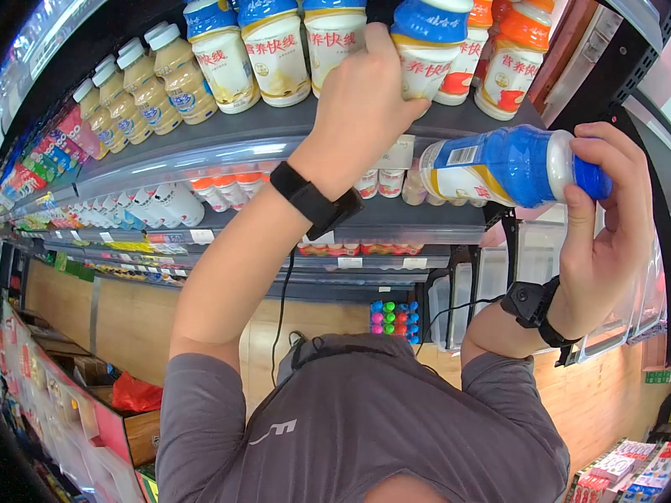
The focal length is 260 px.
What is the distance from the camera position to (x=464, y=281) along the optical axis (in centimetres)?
85.8

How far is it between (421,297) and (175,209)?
46.84 inches

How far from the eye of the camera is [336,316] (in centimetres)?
162.0

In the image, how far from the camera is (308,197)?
0.193 m

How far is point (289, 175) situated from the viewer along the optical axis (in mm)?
200

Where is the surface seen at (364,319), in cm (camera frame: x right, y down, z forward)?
(17.1, 41.4, 154.0)

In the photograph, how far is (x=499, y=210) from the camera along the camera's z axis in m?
0.522

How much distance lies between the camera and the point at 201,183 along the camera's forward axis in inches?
19.13

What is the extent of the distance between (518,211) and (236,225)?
0.544m

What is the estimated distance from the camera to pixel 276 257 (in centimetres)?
23.0

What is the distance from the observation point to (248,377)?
1.650 metres

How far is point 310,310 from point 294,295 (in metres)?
0.245

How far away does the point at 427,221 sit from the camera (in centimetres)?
59.1

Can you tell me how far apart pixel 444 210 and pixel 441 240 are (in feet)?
0.449

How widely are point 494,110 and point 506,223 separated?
1.094 feet

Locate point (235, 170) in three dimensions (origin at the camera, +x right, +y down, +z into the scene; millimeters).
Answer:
(-191, -152, 449)

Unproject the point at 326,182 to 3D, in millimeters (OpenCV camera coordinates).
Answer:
(-7, -53, 196)
